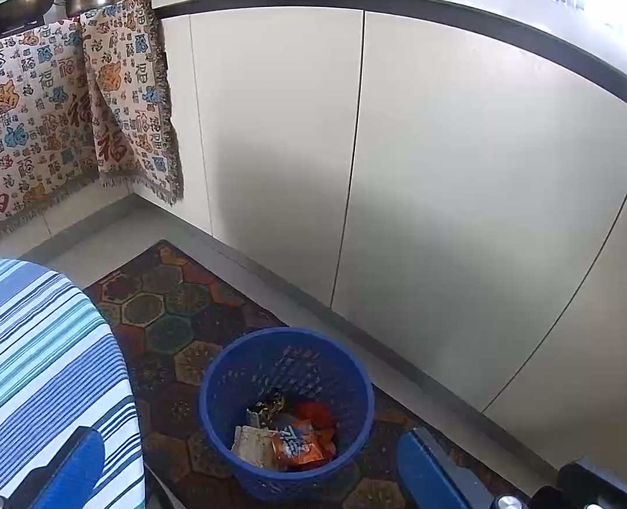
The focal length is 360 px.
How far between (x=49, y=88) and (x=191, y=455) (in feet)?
3.491

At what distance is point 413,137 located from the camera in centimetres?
51.5

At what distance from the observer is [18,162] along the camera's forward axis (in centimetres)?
76.0

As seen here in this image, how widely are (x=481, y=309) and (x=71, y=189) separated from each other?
118.2 centimetres

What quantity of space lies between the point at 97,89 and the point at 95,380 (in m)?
0.961

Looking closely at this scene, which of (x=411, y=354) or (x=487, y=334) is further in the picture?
(x=411, y=354)

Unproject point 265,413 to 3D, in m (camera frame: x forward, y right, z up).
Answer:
(0.630, -0.086, -0.302)

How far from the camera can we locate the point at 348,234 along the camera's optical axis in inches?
27.22

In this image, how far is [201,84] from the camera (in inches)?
28.41

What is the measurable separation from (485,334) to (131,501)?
59.6cm

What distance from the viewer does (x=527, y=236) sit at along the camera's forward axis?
465mm

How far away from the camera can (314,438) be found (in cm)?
59.4

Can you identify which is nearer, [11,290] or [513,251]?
[11,290]

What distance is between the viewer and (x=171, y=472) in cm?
55.9

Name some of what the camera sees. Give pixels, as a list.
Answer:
- blue mesh waste basket (286, 415)

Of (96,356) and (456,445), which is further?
(456,445)

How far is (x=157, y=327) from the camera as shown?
2.778ft

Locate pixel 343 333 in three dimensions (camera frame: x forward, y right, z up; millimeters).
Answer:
(876, 78, -193)
